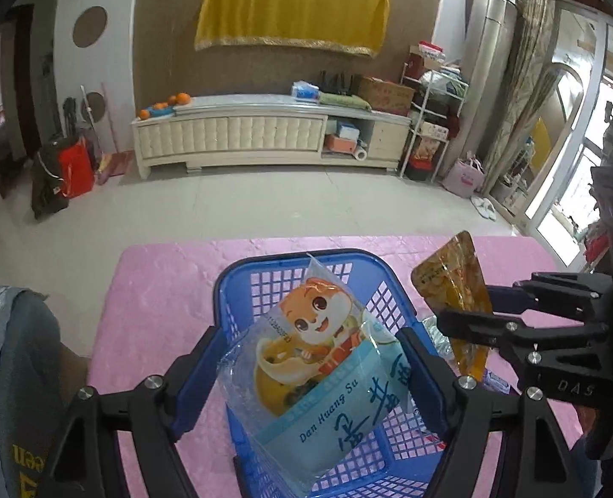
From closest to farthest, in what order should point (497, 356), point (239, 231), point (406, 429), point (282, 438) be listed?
point (282, 438) < point (406, 429) < point (497, 356) < point (239, 231)

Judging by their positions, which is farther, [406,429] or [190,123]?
[190,123]

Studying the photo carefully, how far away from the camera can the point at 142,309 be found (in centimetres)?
30.9

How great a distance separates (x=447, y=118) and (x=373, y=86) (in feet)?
1.789

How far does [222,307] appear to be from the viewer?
204 millimetres

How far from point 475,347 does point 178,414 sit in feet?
0.511

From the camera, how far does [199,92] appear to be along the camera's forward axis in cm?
134.7

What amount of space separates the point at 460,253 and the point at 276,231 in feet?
3.280

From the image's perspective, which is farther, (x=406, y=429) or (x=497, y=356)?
(x=497, y=356)

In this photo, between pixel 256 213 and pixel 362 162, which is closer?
pixel 256 213

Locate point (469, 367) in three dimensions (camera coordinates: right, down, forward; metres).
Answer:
(0.099, 0.071, 0.123)

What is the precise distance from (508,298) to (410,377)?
10.3 centimetres

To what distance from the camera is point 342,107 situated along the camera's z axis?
1.336 meters

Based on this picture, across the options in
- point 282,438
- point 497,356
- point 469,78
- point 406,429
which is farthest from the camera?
point 469,78

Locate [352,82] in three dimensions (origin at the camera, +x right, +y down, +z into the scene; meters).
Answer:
(0.308, -1.126, 1.477)

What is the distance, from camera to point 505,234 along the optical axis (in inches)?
57.50

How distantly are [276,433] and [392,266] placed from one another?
0.395 meters

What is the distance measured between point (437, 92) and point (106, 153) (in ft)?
7.328

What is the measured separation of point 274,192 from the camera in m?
1.319

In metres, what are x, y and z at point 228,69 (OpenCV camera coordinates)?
(-0.484, -1.117, 1.283)

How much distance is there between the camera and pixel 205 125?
1.210 meters

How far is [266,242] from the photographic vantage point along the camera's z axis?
0.439 m

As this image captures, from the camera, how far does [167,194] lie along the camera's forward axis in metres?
1.208
